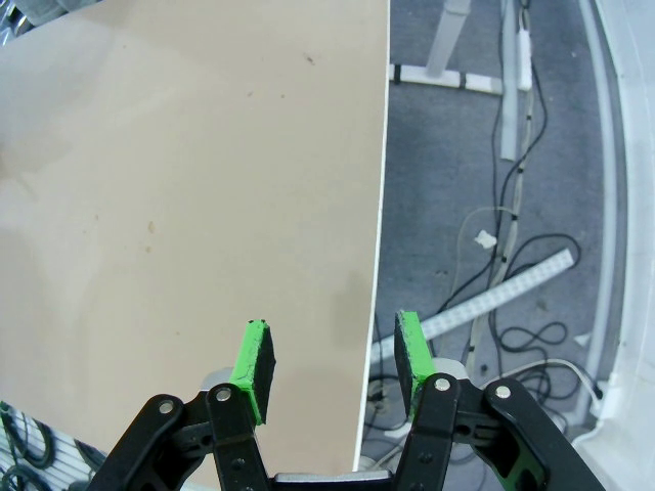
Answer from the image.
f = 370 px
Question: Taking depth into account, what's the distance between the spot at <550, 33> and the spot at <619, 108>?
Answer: About 40.4 centimetres apart.

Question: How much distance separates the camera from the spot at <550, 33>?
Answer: Roughly 109.7 centimetres from the viewpoint.

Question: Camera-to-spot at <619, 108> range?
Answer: Looks like 102.2 centimetres.

